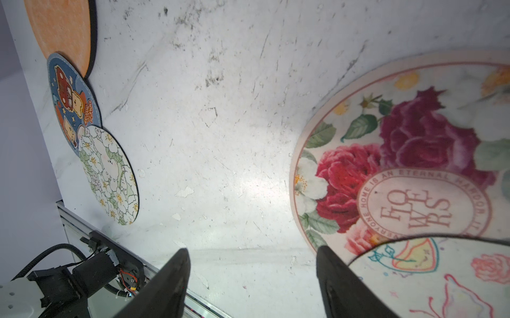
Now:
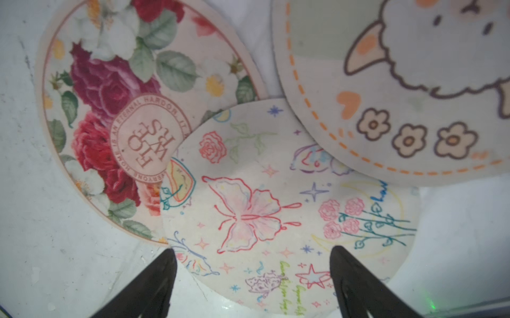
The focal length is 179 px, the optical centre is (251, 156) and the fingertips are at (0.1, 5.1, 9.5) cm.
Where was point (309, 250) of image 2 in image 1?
out of view
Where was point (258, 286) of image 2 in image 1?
out of view
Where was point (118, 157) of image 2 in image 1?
[363, 192]
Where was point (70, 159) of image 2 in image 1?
[310, 159]
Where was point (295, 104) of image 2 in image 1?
out of view
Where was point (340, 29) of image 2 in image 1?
out of view
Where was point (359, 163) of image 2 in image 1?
out of view
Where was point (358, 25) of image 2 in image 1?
out of view
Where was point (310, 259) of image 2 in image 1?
out of view
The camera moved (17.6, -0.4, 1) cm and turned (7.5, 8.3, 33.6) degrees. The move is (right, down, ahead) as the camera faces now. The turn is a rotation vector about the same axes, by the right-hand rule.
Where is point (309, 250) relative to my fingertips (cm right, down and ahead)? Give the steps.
Same point in image 1: out of view, so can't triangulate
Estimated depth ≈ 13.7 cm
Right of the camera ≈ 4.4 cm
Down from the camera ≈ 6.8 cm
Offset = (right, down, depth) - fingertips = (4.4, 6.8, 13.7) - (0.1, 5.1, 9.5) = (4.3, 1.7, 4.2) cm
If I closed now, would that point be between the fingertips? no
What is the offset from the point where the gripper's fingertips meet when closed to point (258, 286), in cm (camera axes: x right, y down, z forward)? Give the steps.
Same point in image 1: out of view, so can't triangulate
Estimated depth ≈ 15.5 cm
Right of the camera ≈ 0.6 cm
Down from the camera ≈ 10.5 cm
Offset = (right, down, depth) - fingertips = (0.6, 10.5, 15.5) - (0.1, 5.1, 9.5) = (0.5, 5.4, 6.0) cm
If I closed now, would that point be between the fingertips? no
